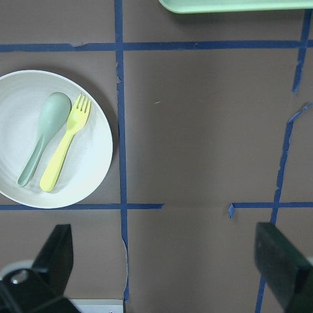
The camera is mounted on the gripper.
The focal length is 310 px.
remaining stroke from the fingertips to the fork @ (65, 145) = 27.4 cm
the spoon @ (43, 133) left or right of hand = Left
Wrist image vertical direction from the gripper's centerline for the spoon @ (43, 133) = Up
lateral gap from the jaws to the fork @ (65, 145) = Left by 12.4 cm
